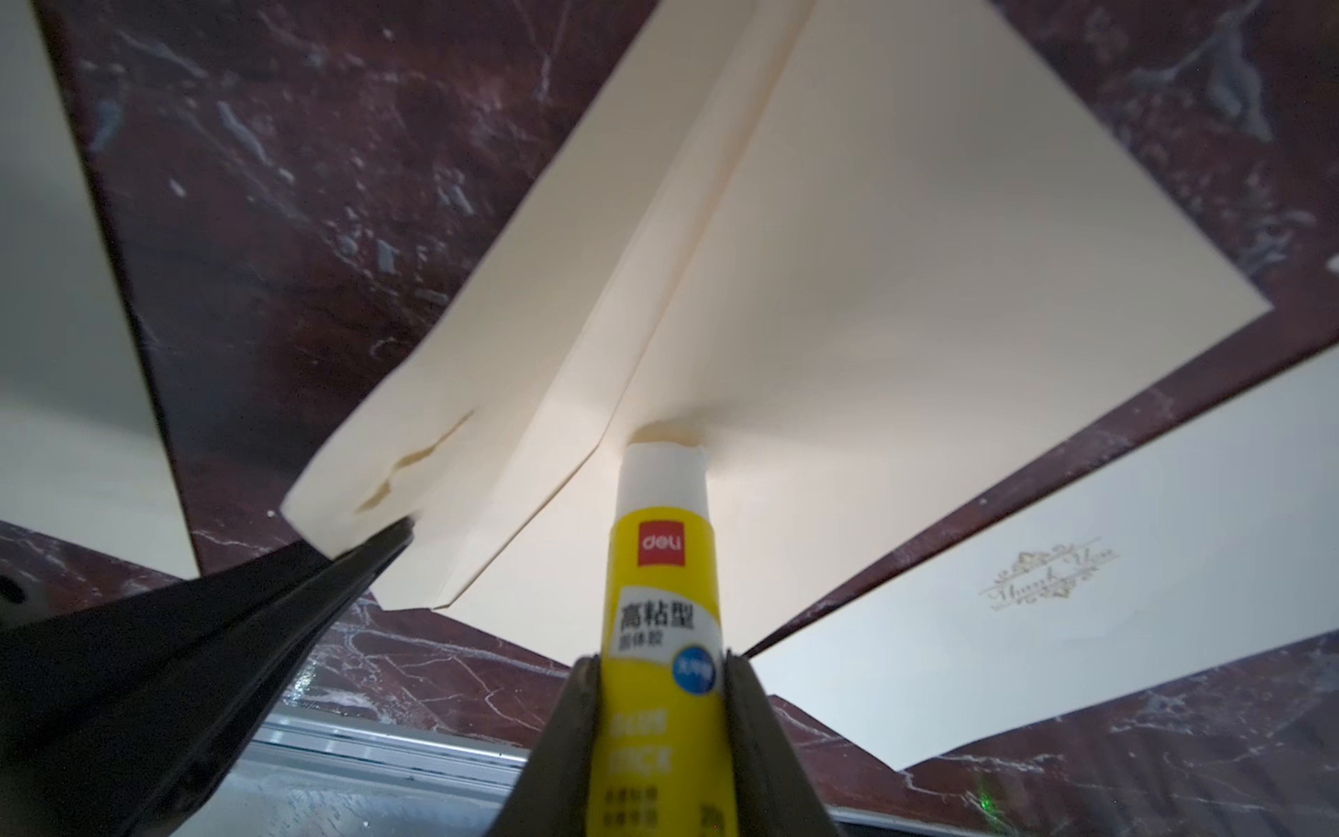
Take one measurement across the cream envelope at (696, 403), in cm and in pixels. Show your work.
True size ≈ 21.9 cm
Edge pixels: (463, 620), (1050, 75)
Size in pixels = √((1050 - 463)² + (620 - 75)²) = 801 px
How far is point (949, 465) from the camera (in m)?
0.12
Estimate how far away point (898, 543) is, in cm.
14.1
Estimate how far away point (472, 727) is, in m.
0.25
